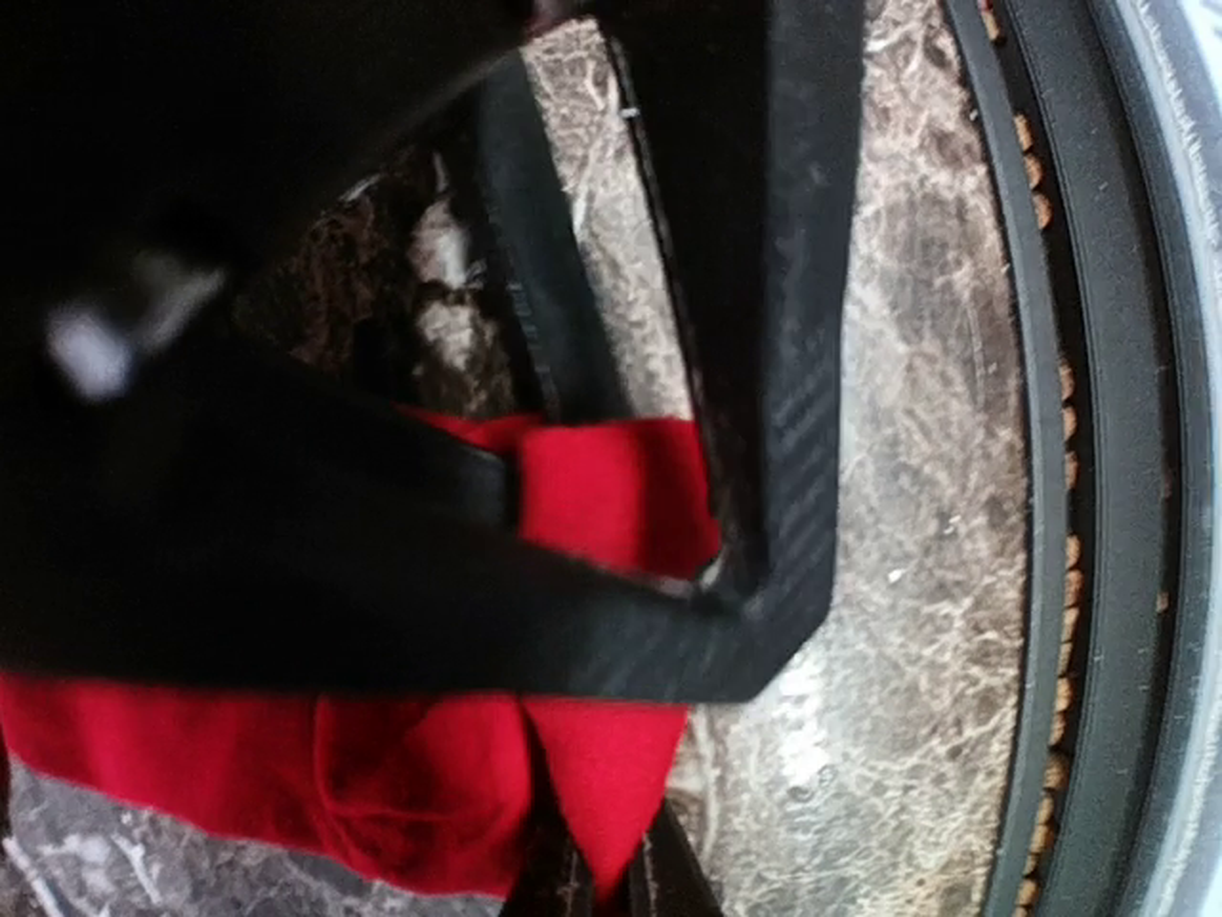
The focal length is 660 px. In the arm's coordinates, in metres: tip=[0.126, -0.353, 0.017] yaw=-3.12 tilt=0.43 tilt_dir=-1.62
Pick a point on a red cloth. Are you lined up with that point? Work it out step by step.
Red cloth: at (413, 791)
Where the gripper would land: (607, 778)
Offset right in the picture ~ -0.029 m
Offset up in the picture ~ 0.003 m
Picture right, in the arm's axes = (cos(yaw), sin(yaw)) = (cos(-3.12), sin(-3.12)) = (-1.000, -0.022)
Picture up, in the arm's axes = (-sin(yaw), cos(yaw)) = (0.022, -1.000)
Move = offset right * picture right + offset up * picture up = -0.029 * (-1.000, -0.022) + 0.003 * (0.022, -1.000) = (0.029, -0.002) m
Target = tip + move = (0.126, -0.353) + (0.029, -0.002) = (0.155, -0.355) m
Length of the move = sqrt(0.029**2 + (-0.002)**2) = 0.029 m
Lined up (within 0.02 m)? 0.029 >= 0.02, so no
